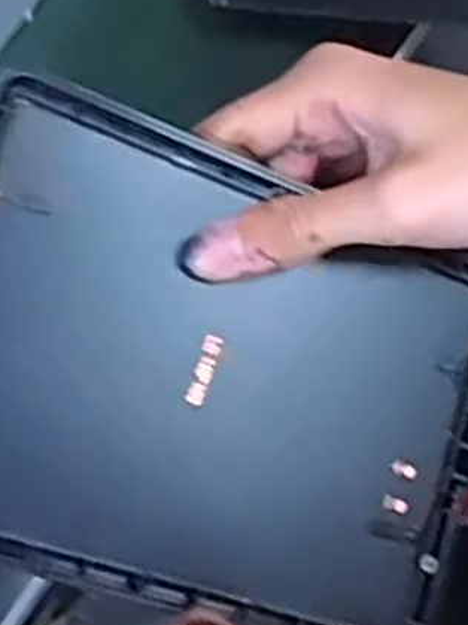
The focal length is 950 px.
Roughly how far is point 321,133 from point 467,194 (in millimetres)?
48

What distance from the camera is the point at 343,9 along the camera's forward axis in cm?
39.4

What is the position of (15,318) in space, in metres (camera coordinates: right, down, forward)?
(-0.055, 0.001, 0.254)

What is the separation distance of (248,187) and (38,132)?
58mm

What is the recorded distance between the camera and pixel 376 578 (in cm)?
27.6

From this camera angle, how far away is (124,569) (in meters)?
0.258

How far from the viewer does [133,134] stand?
0.258 meters

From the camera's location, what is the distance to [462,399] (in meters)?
0.285

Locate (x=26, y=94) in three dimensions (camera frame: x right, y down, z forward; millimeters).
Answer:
(-54, -57, 250)

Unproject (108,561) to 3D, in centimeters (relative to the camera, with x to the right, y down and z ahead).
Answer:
(-3.1, 6.2, 25.7)

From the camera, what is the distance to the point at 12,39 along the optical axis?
1.437 ft

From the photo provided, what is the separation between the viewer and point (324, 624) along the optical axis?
0.270 metres

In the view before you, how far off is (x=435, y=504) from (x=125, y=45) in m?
0.251

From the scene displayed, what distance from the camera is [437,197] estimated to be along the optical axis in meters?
0.247

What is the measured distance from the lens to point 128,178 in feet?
0.853

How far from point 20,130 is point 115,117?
25 mm
